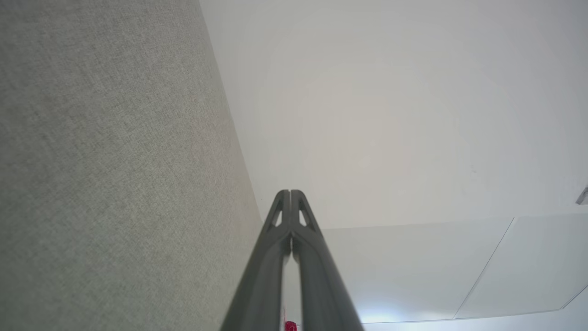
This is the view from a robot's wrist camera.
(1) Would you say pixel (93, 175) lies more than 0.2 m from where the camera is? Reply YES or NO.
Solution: NO
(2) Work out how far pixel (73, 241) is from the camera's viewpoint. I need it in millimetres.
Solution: 124
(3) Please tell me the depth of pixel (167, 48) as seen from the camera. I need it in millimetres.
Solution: 224
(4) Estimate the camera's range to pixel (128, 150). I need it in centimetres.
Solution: 16.5
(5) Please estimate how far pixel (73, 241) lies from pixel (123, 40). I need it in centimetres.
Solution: 14.5
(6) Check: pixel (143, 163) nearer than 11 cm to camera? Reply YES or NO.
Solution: NO
